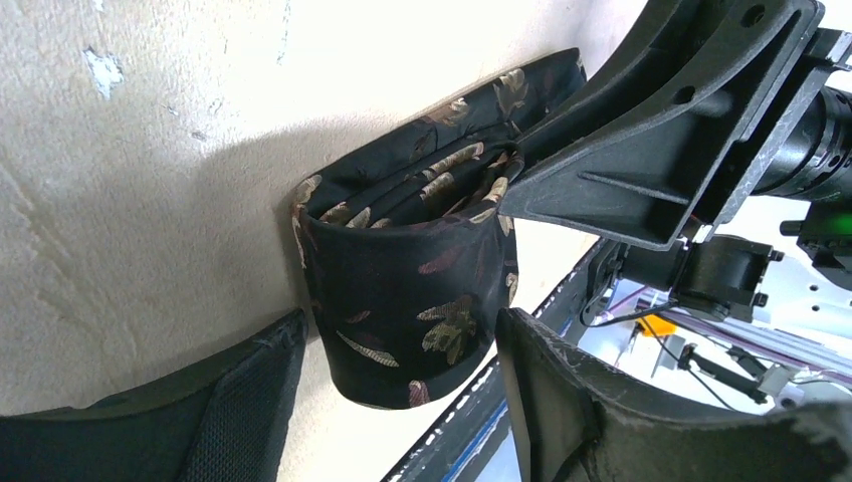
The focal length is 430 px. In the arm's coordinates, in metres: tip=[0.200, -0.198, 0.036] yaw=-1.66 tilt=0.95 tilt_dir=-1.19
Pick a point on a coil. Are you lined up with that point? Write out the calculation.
Coil: at (412, 272)
Going straight down, the gripper lands at: (409, 318)
Gap right in the image ≈ -0.011 m
Gap up in the image ≈ 0.027 m
Image right, in the arm's axes = (cos(yaw), sin(yaw)) = (cos(-1.66), sin(-1.66)) = (-0.089, -0.996)
Image up, in the arm's axes = (-sin(yaw), cos(yaw)) = (0.996, -0.089)
Move = gap right * image right + gap up * image up = -0.011 * (-0.089, -0.996) + 0.027 * (0.996, -0.089) = (0.028, 0.009) m
Goal = tip + move = (0.200, -0.198) + (0.028, 0.009) = (0.228, -0.189) m
Distance to move = sqrt(0.028^2 + 0.009^2) = 0.029 m
Lined up (within 0.02 m)? 0.029 >= 0.02, so no
